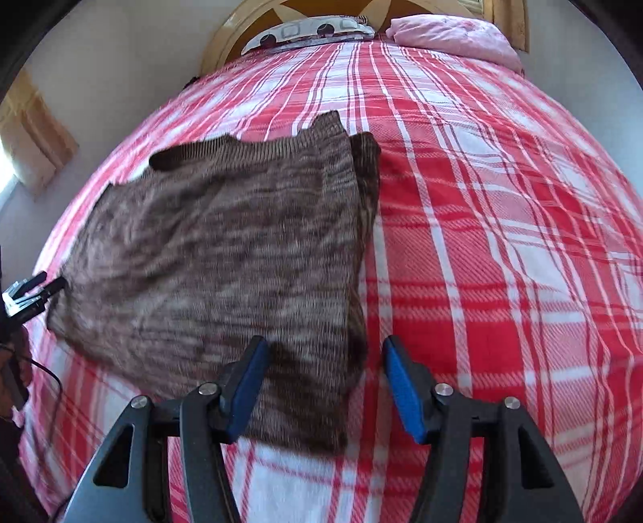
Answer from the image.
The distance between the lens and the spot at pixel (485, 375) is 10.0 cm.
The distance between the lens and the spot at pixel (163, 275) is 17.3 cm.
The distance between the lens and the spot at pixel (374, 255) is 15.5 cm.
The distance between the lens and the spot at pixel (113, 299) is 17.6 cm.
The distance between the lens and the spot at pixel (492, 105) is 27.1 cm.
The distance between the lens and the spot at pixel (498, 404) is 6.2 cm.
